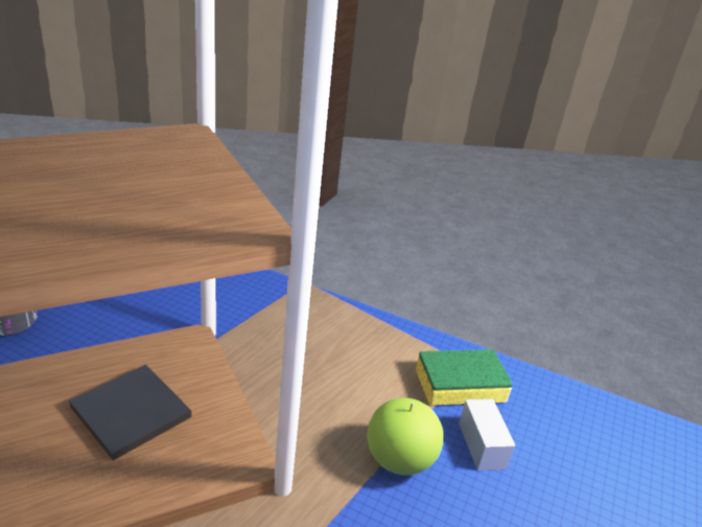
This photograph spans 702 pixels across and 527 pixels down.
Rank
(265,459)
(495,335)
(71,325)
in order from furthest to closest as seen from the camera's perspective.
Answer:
(495,335) > (71,325) > (265,459)

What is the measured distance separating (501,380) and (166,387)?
0.343 m

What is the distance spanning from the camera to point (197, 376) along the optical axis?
25.22 inches

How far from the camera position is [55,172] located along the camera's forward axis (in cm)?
47.3

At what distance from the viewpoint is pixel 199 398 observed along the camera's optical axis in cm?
61.5

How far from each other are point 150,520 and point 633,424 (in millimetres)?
494

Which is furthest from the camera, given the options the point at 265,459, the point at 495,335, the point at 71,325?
the point at 495,335

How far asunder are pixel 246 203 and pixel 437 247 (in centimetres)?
203.7

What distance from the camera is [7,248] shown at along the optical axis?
0.380 meters

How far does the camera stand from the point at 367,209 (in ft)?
8.725

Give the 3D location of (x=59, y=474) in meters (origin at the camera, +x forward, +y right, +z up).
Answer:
(0.523, -0.247, -0.178)

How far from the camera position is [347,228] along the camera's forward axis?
2.506 meters

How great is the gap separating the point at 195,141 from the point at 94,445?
284 millimetres

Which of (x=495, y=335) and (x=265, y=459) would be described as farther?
(x=495, y=335)

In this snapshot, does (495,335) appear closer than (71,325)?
No

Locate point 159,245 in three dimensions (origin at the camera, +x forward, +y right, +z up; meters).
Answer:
(0.402, -0.123, 0.012)

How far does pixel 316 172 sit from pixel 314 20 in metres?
0.089

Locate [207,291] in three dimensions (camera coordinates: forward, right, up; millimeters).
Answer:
(683, -156, -30)

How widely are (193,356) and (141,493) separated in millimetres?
174

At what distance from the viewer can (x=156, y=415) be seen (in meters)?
0.579

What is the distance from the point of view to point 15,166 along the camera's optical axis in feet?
1.550

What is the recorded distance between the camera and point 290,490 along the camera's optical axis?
559mm
